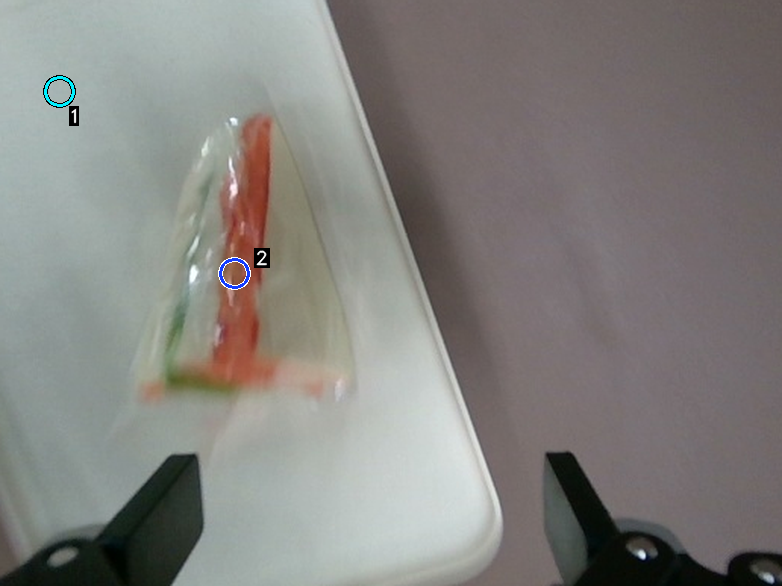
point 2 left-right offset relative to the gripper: Left: 3 in.
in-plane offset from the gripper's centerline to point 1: Left: 7 in and up: 5 in.
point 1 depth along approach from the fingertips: 7 in.
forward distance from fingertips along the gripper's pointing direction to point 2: 4 in.
